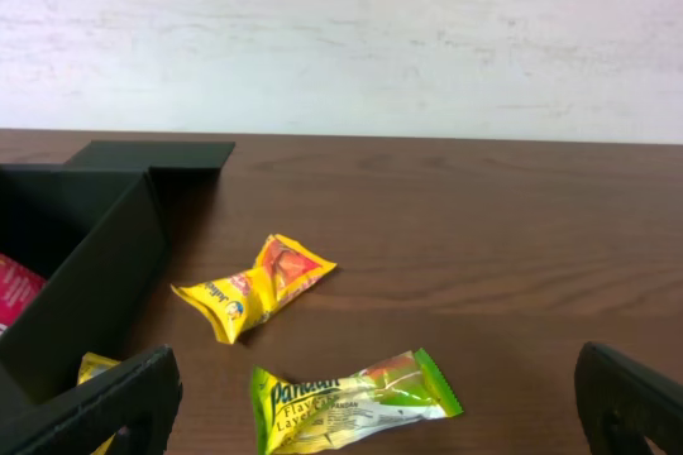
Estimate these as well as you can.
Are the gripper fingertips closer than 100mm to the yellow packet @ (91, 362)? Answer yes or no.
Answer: No.
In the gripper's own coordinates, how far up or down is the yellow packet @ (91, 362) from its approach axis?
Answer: Down by 109mm.
